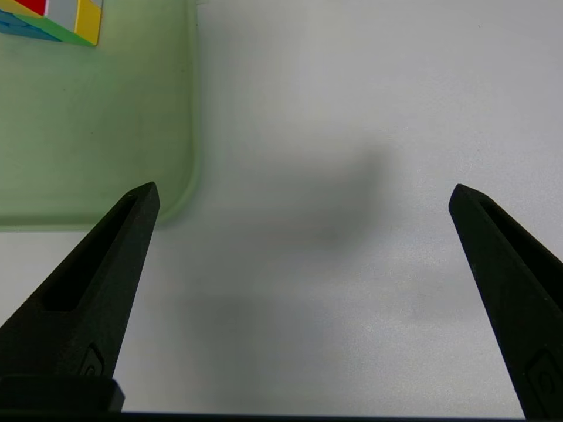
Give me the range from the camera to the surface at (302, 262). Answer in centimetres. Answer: about 19.3 centimetres
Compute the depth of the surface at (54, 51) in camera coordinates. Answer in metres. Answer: about 0.193 metres
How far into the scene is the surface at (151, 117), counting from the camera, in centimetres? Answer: about 19.2 centimetres
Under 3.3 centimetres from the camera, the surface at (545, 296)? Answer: nope
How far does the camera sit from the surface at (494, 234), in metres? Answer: about 0.094 metres
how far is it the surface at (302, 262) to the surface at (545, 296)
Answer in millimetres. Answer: about 124 millimetres
